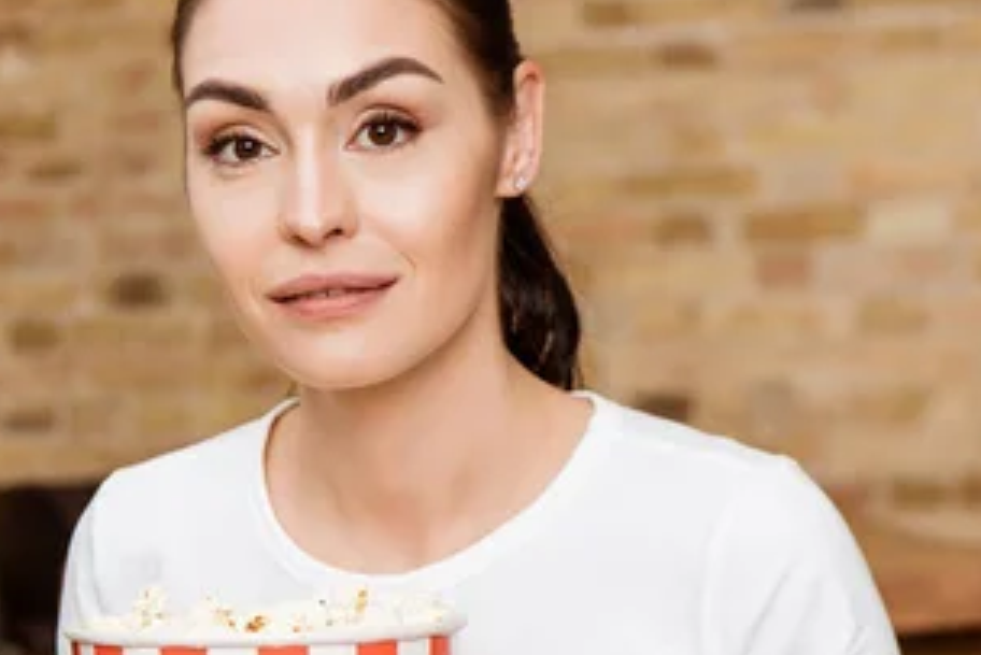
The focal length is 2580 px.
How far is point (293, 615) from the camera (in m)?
1.07
